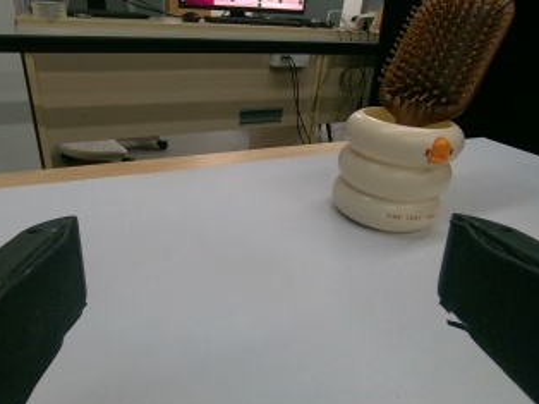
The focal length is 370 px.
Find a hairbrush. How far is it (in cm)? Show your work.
Pixel: (455, 30)
Endpoints: (401, 34), (484, 76)
Apparent size = √((484 - 401)² + (76 - 34)²) = 93 px
Real size ≈ 8.2 cm
Distance = focal length · real size / apparent size = 370 · 8.2 / 93 = 32.6 cm
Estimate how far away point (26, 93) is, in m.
1.23
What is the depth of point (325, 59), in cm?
162.3
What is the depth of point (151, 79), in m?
1.40
